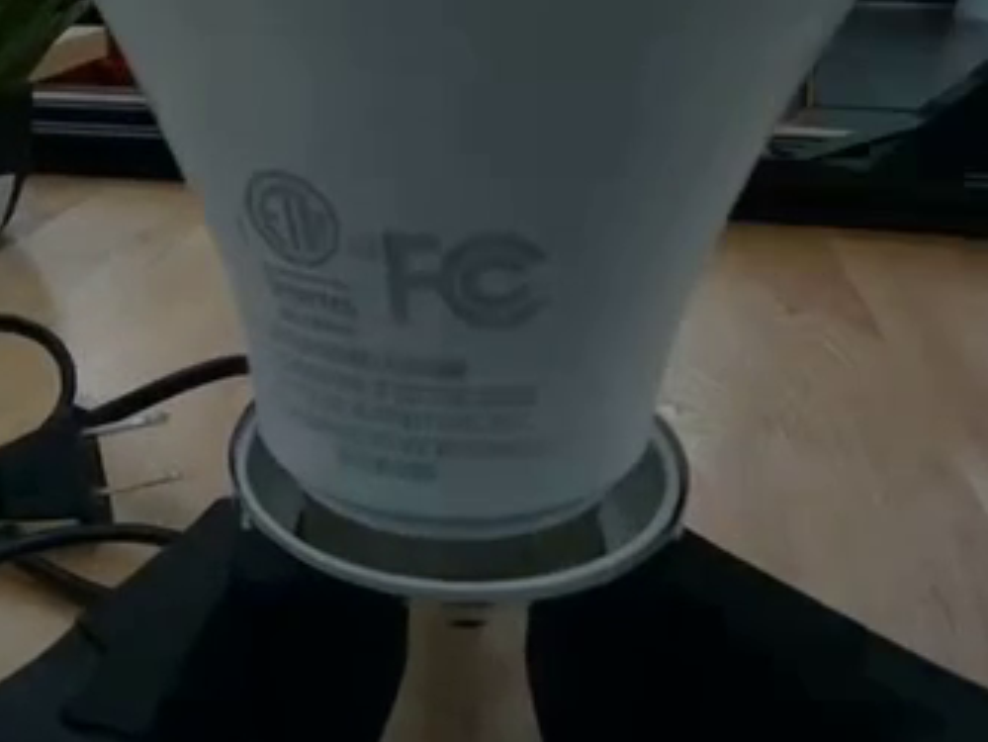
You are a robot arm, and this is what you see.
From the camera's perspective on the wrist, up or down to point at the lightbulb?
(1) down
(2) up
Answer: 2
